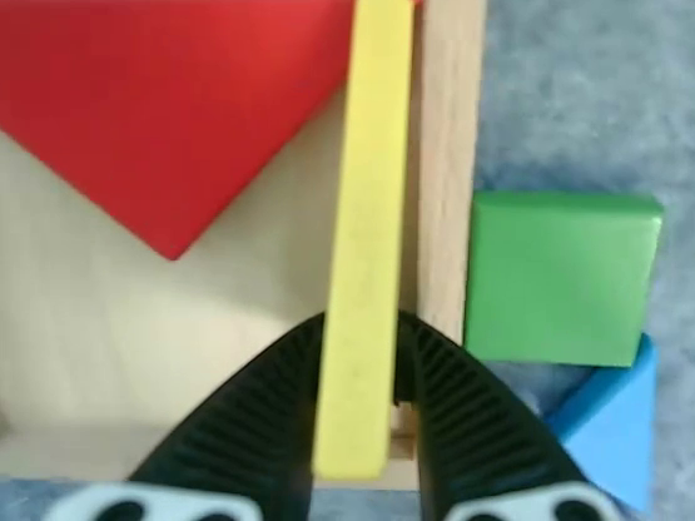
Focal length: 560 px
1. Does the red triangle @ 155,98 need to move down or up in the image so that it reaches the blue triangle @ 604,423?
down
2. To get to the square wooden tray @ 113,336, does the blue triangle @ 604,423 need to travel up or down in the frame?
up
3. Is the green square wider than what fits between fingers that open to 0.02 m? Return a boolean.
True
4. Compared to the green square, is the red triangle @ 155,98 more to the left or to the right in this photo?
left
